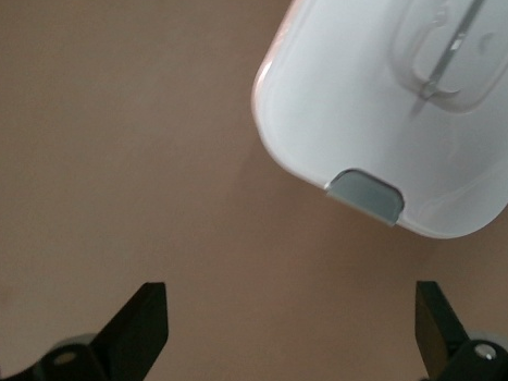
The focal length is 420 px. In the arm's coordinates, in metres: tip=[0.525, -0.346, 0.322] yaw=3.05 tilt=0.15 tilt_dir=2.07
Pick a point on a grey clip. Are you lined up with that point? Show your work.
Grey clip: pixel (366, 195)
Spot straight below the gripper: (287, 169)
Error right in the picture ~ 0.061 m
Error up in the picture ~ -0.023 m
Picture right, in the arm's axes = (cos(yaw), sin(yaw)) = (cos(3.05), sin(3.05)) = (-0.996, 0.091)
Picture up, in the arm's axes = (-sin(yaw), cos(yaw)) = (-0.091, -0.996)
Move = error right * picture right + error up * picture up = 0.061 * (-0.996, 0.091) + (-0.023) * (-0.091, -0.996) = (-0.059, 0.028) m
Goal = tip + move = (0.525, -0.346) + (-0.059, 0.028) = (0.466, -0.318) m
Length of the move = sqrt((-0.059)**2 + 0.028**2) = 0.065 m
Lined up (within 0.02 m)? 0.065 >= 0.02, so no
